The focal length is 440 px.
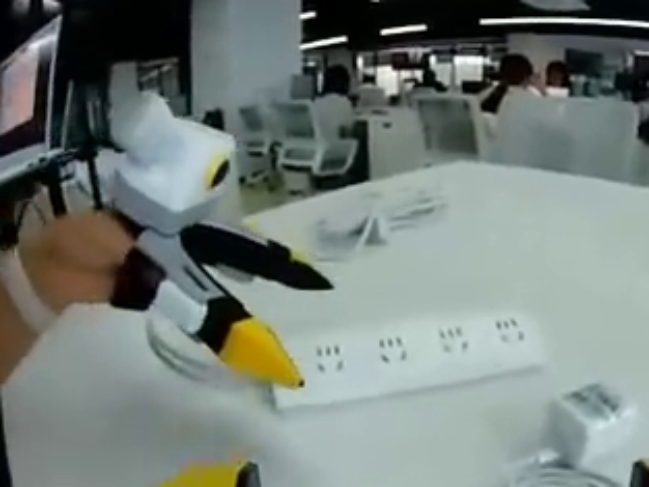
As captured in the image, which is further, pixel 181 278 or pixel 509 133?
pixel 509 133

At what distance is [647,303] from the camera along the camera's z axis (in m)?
0.35

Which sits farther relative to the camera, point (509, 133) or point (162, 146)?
point (509, 133)

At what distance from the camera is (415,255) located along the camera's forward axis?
537 millimetres

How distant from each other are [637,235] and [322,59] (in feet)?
17.73

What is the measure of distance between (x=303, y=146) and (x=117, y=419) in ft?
10.47

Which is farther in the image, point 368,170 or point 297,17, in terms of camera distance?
point 297,17

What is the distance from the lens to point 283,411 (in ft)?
0.96

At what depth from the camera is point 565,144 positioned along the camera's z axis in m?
1.09

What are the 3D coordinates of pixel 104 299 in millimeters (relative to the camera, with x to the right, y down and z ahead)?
(-161, 35, 287)

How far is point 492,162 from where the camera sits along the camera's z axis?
1286mm

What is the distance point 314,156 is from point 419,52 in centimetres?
259.5

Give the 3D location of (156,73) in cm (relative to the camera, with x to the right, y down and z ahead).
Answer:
(-229.1, -217.3, 512.3)

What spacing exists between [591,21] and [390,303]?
5151 mm

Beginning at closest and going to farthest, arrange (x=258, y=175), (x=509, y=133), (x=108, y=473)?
1. (x=108, y=473)
2. (x=509, y=133)
3. (x=258, y=175)

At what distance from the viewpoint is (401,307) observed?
414 mm

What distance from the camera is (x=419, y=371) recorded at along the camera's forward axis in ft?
0.95

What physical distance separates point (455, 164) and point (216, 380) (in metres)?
0.94

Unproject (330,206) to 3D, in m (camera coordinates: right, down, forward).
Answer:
(0.010, -0.069, 0.813)

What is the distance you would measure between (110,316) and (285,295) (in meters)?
0.22

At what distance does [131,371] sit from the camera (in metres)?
0.36

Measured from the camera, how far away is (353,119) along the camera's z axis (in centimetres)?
325.9

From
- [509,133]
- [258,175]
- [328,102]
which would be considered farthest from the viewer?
[258,175]
